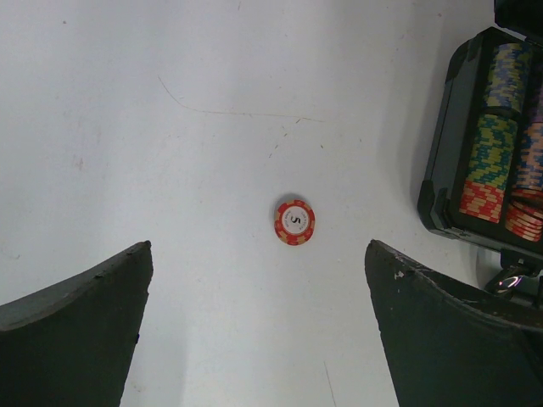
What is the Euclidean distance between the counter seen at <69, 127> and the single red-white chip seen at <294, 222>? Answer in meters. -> 0.221 m.
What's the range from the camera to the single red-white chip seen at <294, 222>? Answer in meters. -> 0.352 m.
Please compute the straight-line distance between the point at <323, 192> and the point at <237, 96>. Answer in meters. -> 0.126 m.
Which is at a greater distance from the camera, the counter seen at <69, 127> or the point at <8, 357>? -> The counter seen at <69, 127>.
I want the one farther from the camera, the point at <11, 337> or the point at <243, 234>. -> The point at <243, 234>.
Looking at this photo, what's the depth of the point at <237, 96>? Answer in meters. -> 0.352 m.
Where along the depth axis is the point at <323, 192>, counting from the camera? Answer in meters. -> 0.366 m.
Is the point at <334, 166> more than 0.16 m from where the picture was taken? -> Yep.
